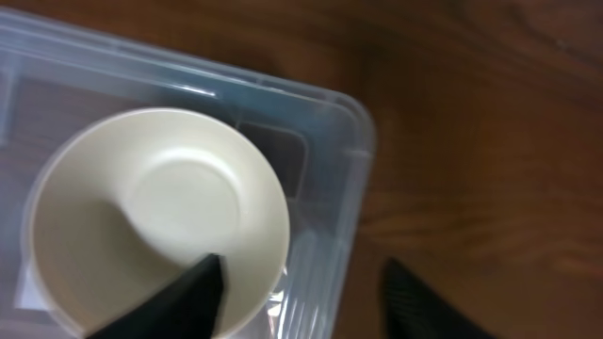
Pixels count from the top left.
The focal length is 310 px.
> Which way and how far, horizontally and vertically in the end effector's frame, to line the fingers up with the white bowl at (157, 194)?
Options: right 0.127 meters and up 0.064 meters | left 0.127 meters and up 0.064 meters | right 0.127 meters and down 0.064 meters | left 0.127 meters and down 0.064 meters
left 0.127 meters and down 0.064 meters
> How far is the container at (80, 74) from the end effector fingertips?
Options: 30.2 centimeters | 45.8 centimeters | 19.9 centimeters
30.2 centimeters
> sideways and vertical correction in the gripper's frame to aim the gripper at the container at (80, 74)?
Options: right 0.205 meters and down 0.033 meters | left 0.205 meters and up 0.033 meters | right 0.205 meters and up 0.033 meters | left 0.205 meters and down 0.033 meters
left 0.205 meters and up 0.033 meters
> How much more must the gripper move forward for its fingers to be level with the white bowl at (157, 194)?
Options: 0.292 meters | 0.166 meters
0.166 meters
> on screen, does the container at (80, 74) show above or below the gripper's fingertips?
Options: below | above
above
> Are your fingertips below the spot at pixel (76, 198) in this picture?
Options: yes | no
yes
